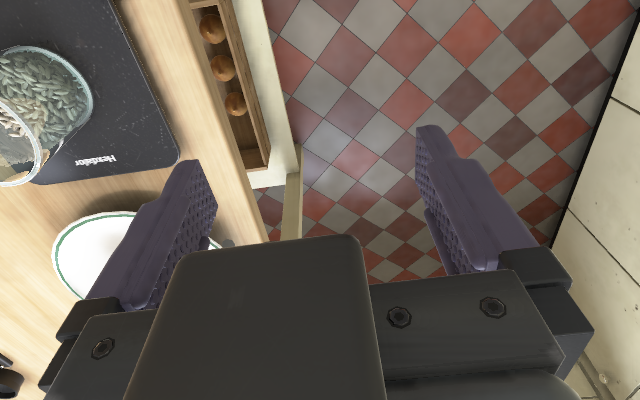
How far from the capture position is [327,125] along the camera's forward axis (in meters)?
1.276

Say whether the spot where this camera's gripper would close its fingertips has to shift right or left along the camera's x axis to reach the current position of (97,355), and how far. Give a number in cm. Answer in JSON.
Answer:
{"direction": "left", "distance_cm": 4.1}

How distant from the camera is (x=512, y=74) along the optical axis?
3.856ft

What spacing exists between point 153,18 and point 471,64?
1126 mm

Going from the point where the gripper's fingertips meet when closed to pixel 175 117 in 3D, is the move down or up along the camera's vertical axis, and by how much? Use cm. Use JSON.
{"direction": "up", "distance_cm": 6.5}

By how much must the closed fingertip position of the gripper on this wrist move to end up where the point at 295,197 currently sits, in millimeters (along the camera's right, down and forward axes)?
(-70, 6, 894)

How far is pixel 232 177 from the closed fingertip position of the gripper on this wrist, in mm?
236

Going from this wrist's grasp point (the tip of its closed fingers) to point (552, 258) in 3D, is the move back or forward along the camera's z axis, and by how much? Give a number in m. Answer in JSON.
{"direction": "back", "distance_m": 0.076}

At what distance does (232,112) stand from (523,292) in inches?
38.32

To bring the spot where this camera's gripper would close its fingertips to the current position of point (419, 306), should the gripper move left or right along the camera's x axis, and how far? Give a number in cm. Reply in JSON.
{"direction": "right", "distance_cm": 2.4}

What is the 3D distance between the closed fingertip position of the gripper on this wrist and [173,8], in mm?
213

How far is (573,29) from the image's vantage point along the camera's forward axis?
3.581 feet

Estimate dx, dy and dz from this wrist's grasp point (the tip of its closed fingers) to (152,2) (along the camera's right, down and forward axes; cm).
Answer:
(-12.7, -14.1, 11.3)

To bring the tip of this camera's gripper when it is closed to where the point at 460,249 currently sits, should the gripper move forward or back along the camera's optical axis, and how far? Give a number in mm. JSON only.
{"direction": "back", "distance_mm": 50}

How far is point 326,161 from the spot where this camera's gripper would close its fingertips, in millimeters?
1225

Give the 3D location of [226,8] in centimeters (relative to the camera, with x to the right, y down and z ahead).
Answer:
(-21.4, -43.8, 78.7)

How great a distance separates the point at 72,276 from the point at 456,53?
1180 mm

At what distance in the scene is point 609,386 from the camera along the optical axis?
1317mm

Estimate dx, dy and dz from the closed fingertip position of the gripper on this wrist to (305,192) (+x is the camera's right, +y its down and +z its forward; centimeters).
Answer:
(-5.7, -1.8, 131.0)

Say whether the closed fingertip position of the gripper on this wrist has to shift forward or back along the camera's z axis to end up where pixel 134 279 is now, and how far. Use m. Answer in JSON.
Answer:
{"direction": "back", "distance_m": 0.058}
